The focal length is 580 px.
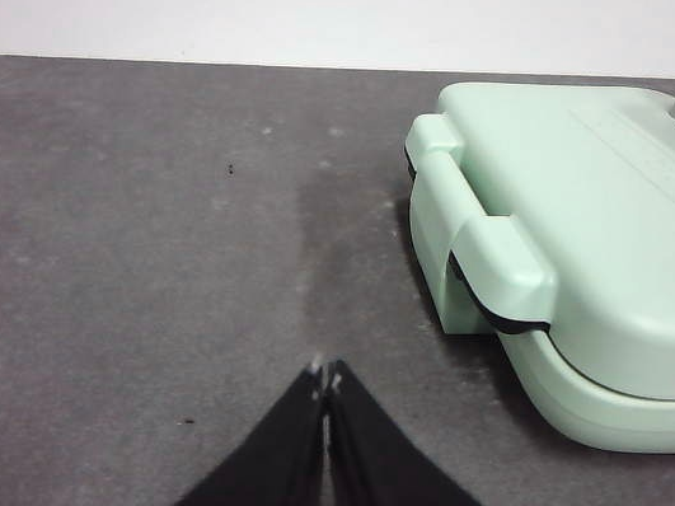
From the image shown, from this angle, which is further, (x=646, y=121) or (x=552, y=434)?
(x=646, y=121)

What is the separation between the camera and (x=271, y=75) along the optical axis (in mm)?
658

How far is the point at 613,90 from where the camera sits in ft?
1.286

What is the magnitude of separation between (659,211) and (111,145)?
40.6cm

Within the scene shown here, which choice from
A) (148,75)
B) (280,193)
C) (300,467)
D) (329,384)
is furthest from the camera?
(148,75)

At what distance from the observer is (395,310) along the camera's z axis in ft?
1.073

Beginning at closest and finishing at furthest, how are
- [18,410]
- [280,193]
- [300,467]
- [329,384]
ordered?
[300,467] → [329,384] → [18,410] → [280,193]

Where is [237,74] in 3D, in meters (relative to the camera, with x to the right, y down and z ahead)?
(-0.115, -0.205, 0.656)

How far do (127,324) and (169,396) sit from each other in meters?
0.057

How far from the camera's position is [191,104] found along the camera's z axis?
56.7 centimetres

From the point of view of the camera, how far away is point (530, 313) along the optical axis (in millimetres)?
229

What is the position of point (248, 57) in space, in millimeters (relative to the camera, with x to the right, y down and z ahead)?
(-106, -232, 682)

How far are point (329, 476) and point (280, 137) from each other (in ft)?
1.119

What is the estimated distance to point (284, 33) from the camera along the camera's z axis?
0.671m

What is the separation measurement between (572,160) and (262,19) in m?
0.474

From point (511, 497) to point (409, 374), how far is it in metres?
0.073

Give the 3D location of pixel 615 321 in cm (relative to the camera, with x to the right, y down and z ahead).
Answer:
(9.6, 2.3, 20.2)

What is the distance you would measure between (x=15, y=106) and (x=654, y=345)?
0.558 metres

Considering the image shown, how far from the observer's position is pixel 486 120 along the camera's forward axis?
337 mm

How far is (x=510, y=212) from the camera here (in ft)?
0.871

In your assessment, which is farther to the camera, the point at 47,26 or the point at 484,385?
the point at 47,26

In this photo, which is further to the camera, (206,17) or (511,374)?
(206,17)

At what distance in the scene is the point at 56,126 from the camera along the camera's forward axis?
0.503m
